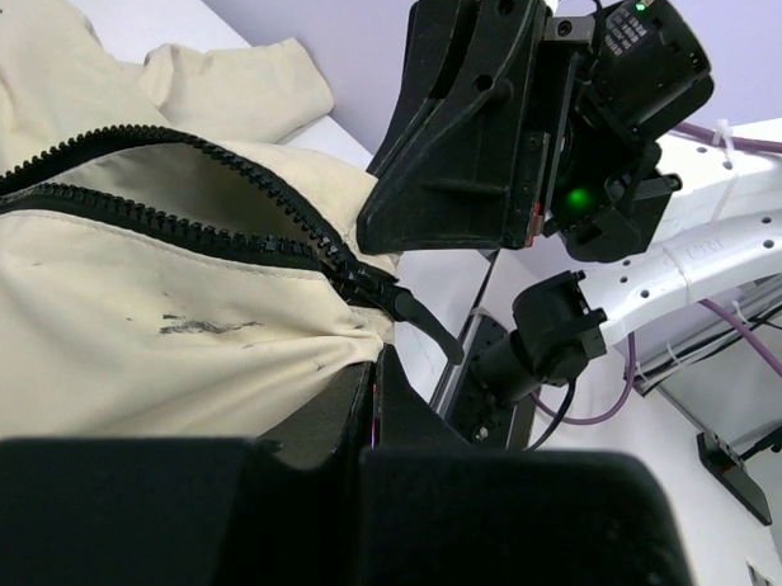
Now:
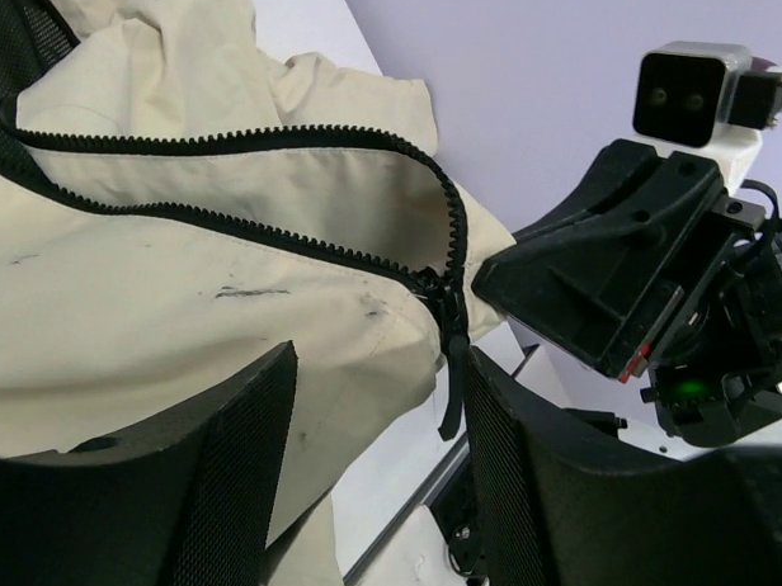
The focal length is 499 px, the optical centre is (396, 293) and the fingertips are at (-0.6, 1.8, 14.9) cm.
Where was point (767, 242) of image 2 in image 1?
[601, 41]
